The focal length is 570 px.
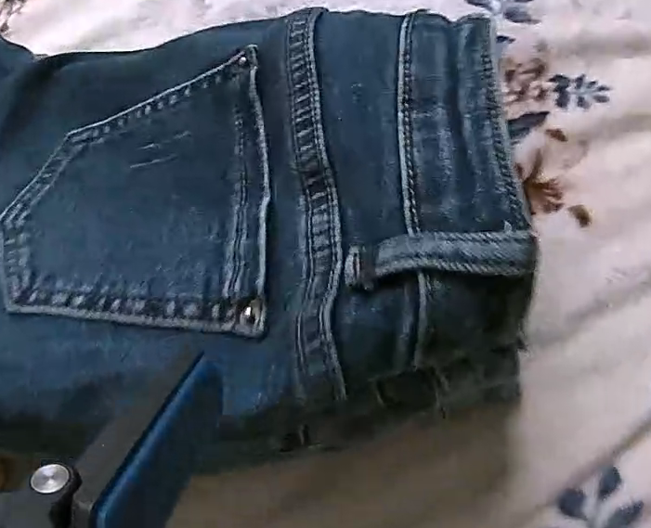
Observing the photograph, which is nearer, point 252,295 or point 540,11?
point 252,295

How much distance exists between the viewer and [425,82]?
0.185m

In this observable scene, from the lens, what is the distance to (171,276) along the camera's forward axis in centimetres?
19.1

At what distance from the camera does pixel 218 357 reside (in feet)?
0.573

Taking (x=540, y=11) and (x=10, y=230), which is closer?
(x=10, y=230)

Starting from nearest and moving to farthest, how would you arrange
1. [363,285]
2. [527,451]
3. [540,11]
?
[363,285] < [527,451] < [540,11]

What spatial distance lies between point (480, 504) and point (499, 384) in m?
0.056

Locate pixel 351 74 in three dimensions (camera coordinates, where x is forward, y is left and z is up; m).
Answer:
(0.196, -0.008, 0.067)

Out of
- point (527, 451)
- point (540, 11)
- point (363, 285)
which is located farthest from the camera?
point (540, 11)

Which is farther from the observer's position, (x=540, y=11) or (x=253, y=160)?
(x=540, y=11)

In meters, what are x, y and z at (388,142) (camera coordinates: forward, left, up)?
(0.181, -0.020, 0.039)

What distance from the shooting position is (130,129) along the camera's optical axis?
22.6cm

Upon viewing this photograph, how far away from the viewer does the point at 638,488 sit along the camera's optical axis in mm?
220

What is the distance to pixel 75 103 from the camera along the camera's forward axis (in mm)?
242

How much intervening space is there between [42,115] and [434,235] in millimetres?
196

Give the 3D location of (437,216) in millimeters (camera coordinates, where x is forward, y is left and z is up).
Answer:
(165, -33, 14)

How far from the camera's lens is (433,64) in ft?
0.616

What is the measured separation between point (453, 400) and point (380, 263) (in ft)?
0.314

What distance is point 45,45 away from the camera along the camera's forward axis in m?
0.376

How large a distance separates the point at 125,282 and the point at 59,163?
75 mm

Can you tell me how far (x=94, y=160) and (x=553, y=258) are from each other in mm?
219

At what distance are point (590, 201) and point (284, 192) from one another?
0.576 ft

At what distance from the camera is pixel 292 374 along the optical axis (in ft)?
0.548
